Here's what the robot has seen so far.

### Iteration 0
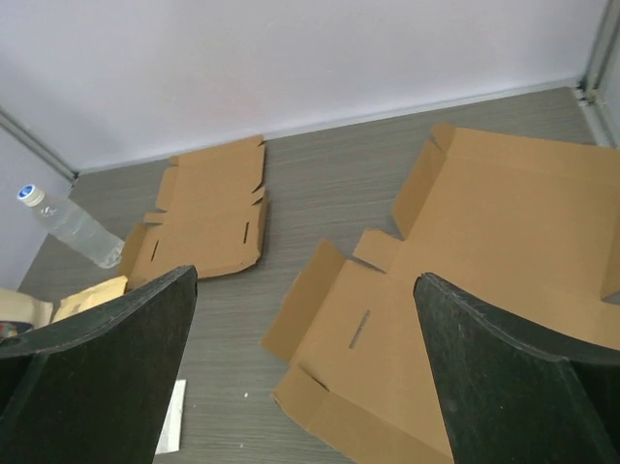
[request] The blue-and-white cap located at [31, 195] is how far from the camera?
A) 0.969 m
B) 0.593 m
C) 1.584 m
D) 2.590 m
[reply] B) 0.593 m
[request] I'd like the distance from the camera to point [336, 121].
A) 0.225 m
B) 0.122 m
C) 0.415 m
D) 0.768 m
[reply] D) 0.768 m
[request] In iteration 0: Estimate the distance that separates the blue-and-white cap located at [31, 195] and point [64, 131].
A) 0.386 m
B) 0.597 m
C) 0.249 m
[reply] A) 0.386 m
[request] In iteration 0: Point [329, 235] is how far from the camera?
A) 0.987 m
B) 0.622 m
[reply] B) 0.622 m

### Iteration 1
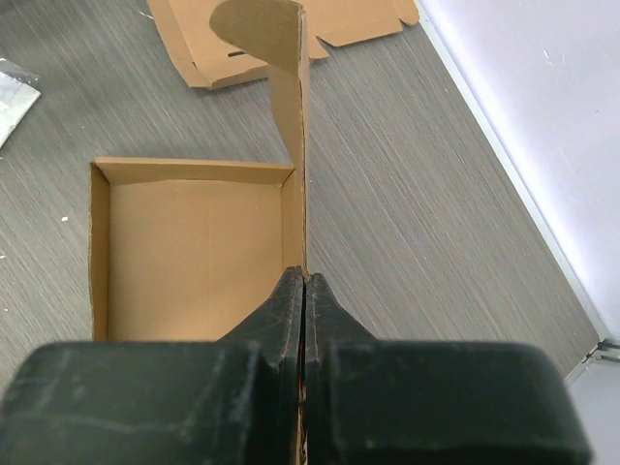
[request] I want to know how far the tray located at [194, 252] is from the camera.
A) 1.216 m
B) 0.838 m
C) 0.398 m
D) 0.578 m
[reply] C) 0.398 m
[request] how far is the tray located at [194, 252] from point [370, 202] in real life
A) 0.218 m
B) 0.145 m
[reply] A) 0.218 m
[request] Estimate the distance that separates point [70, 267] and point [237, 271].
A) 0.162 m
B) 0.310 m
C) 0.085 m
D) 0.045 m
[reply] A) 0.162 m
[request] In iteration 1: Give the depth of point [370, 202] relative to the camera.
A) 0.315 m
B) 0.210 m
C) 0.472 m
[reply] C) 0.472 m

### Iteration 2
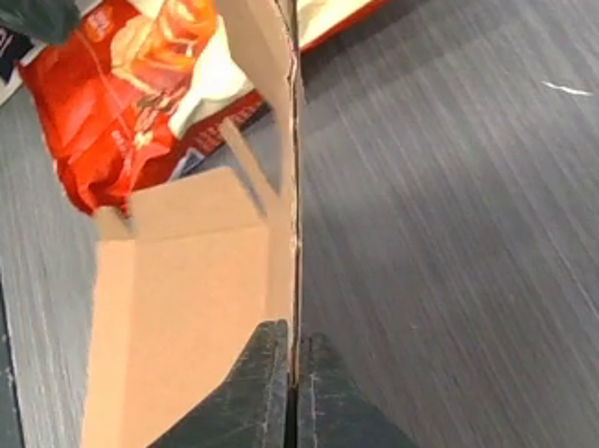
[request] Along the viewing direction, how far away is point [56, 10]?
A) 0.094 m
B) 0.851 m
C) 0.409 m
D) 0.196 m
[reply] D) 0.196 m

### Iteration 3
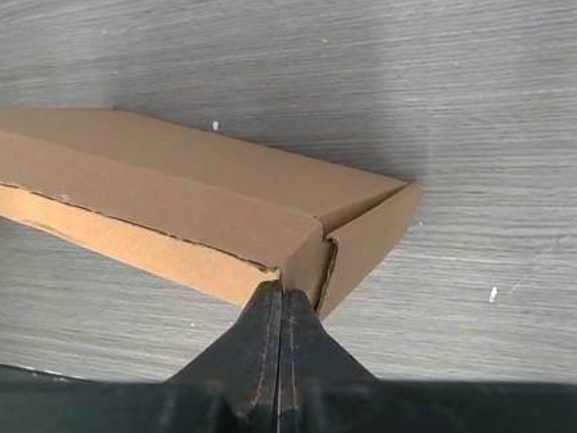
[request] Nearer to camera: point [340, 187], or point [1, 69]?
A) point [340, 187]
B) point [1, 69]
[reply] A) point [340, 187]
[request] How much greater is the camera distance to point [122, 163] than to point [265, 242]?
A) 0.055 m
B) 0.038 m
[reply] B) 0.038 m
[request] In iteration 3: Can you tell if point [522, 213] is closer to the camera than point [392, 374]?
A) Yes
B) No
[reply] A) Yes
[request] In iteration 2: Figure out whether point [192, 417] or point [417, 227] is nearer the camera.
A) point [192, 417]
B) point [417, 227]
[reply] A) point [192, 417]
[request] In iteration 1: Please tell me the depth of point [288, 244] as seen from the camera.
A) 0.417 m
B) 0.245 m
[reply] A) 0.417 m
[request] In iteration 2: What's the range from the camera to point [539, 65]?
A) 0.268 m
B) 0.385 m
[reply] B) 0.385 m
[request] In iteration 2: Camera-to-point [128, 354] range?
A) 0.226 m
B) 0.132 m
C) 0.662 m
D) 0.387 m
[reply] D) 0.387 m
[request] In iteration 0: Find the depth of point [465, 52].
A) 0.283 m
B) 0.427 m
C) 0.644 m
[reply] C) 0.644 m
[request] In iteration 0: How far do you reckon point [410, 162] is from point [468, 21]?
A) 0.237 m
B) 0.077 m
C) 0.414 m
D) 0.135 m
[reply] A) 0.237 m
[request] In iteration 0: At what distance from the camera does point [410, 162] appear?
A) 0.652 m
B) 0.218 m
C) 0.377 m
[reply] A) 0.652 m
